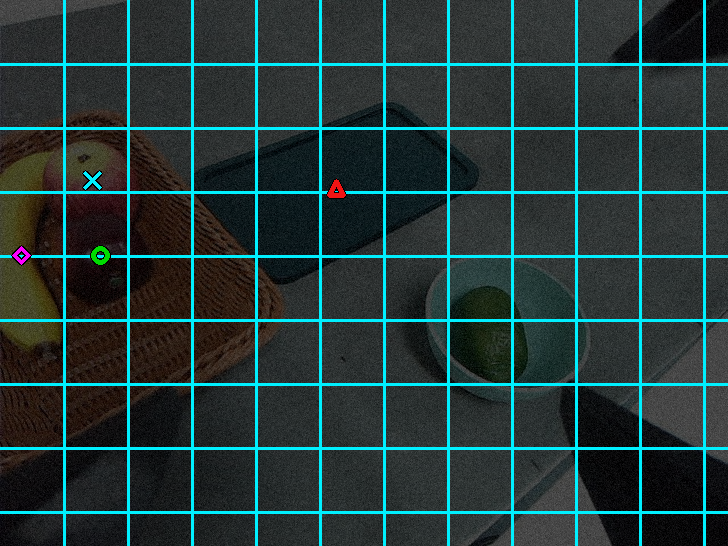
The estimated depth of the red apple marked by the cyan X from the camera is 39.4 centimetres.
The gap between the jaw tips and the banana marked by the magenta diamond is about 36.3 centimetres.
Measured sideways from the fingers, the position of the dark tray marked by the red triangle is 3.7 centimetres to the left.
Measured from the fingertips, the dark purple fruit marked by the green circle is 31.3 centimetres away.
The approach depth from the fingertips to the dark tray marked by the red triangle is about 40.6 centimetres.
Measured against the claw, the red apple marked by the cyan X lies left.
